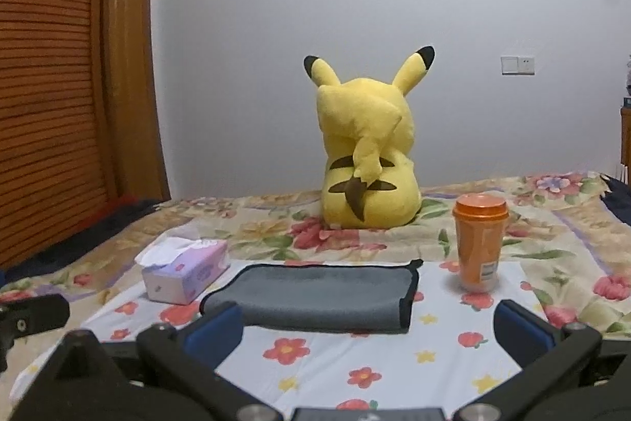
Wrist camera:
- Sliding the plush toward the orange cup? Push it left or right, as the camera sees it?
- Right
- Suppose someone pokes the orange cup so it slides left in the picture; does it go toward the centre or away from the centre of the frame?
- Toward the centre
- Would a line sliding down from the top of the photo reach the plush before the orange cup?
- Yes
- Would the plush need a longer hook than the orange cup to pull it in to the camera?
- Yes
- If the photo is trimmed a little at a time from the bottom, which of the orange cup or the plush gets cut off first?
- The orange cup
